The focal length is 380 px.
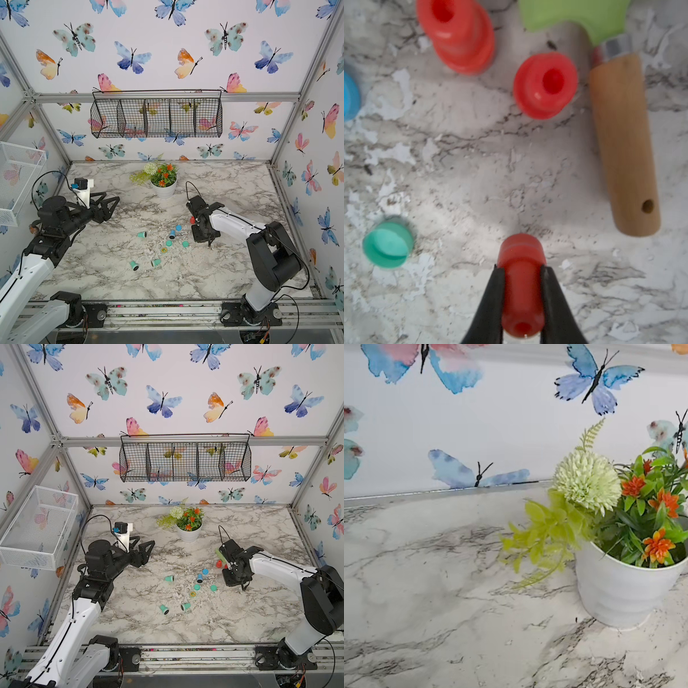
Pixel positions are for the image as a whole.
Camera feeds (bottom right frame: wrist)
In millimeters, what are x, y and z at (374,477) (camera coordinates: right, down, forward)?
(-162, -44, 572)

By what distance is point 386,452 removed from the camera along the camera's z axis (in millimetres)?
552

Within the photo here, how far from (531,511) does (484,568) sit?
180mm

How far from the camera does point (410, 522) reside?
21.14 inches

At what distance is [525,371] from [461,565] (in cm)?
24.3

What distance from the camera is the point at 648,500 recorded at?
345mm

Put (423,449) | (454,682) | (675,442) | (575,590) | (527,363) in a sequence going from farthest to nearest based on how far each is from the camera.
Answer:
(675,442) → (423,449) → (527,363) → (575,590) → (454,682)

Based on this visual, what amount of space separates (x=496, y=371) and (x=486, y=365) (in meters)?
0.01

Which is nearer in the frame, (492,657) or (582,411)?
(492,657)

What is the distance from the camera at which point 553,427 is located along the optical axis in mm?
582

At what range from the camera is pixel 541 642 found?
1.355 feet

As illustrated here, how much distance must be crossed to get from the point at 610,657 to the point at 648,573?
11.1cm

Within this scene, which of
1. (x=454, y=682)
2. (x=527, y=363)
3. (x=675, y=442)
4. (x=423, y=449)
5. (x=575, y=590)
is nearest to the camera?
(x=454, y=682)

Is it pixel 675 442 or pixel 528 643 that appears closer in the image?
pixel 528 643

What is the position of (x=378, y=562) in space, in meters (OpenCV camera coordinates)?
(-0.135, 0.047, 0.488)

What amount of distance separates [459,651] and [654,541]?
8.42 inches

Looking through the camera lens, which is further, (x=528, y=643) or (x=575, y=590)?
(x=575, y=590)

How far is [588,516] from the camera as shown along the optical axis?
0.34 m

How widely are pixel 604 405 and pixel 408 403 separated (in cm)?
25.8

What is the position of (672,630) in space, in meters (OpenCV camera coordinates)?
(0.180, 0.129, 0.418)

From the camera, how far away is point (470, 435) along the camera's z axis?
561 millimetres

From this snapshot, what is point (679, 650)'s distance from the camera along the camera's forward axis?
401 mm

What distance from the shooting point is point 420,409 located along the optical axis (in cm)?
52.7
